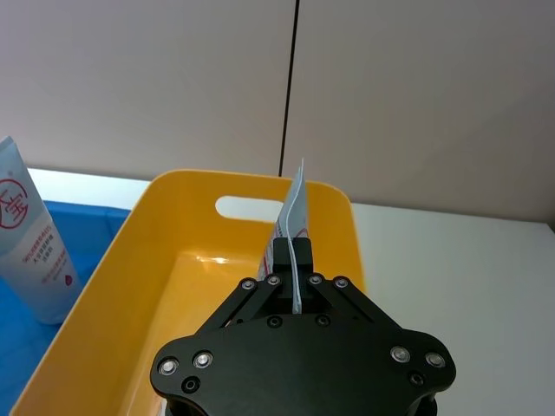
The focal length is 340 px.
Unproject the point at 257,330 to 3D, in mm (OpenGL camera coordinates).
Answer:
(-8, -43, -117)

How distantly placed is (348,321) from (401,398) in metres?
0.03

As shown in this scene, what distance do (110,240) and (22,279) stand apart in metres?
0.11

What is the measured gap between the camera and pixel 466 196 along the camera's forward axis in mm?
469

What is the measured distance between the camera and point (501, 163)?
1.389 feet

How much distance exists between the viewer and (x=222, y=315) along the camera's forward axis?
0.14 meters

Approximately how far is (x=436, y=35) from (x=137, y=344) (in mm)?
408

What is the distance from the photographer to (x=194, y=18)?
0.34 metres

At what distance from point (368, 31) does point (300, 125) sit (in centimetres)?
12.8

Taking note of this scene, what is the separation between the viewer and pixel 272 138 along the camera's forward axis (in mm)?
437

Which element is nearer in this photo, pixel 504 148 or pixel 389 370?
pixel 389 370

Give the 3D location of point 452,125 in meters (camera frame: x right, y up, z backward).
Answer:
(0.202, 0.095, -0.395)

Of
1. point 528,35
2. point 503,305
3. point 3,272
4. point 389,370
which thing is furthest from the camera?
point 503,305

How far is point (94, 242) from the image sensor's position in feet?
1.27

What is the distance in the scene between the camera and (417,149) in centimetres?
42.4

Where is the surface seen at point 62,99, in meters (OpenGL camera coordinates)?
(-0.275, 0.136, -0.427)

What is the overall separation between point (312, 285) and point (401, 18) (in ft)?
0.98

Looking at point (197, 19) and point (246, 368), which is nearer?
point (246, 368)

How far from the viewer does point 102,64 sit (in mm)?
389

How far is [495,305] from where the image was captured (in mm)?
396

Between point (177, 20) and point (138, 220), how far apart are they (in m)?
0.21

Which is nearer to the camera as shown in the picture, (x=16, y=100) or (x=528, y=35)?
(x=528, y=35)

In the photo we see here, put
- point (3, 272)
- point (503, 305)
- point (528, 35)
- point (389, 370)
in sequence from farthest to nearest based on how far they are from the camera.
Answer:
point (503, 305)
point (528, 35)
point (3, 272)
point (389, 370)
